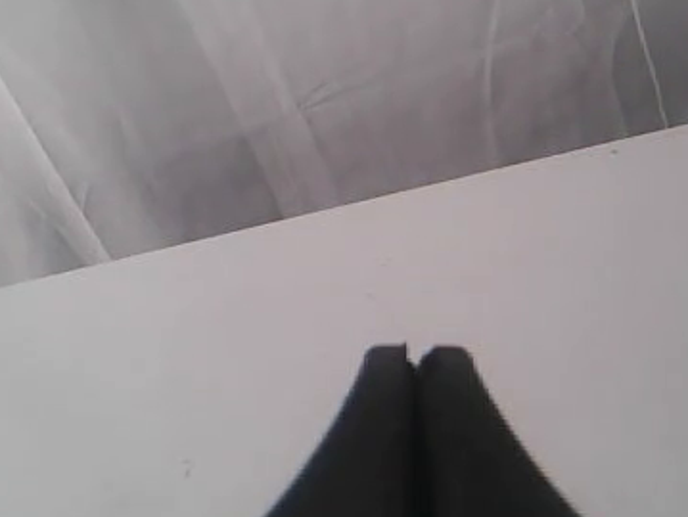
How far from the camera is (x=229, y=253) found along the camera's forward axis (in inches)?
31.66

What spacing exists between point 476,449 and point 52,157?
0.898 meters

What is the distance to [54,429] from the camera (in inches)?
25.66

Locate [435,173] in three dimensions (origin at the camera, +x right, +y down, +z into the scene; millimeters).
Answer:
(86, -80, 880)

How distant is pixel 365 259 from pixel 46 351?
0.254 metres

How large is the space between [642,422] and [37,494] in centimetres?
35.4

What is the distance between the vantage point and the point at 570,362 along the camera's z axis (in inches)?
20.96

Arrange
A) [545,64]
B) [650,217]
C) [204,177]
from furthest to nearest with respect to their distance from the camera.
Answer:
[204,177] → [545,64] → [650,217]

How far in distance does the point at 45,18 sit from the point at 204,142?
0.178 meters

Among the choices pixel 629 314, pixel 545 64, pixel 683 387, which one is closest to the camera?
pixel 683 387

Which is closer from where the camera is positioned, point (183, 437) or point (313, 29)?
point (183, 437)

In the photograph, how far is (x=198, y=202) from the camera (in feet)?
3.073

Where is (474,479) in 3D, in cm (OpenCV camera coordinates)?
(1.2, 1.9, 8.6)

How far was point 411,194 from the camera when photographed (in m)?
0.782

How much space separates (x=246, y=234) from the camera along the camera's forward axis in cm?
82.4

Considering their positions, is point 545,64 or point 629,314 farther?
point 545,64

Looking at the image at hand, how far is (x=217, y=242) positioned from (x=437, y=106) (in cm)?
23.0

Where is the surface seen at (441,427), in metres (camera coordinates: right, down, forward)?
(0.010, 0.017, 0.095)

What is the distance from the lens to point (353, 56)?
0.828m

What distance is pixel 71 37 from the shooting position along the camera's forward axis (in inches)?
33.71

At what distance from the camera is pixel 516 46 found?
802 millimetres

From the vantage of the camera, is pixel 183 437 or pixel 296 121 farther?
pixel 296 121

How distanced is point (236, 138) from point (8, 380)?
0.967 ft
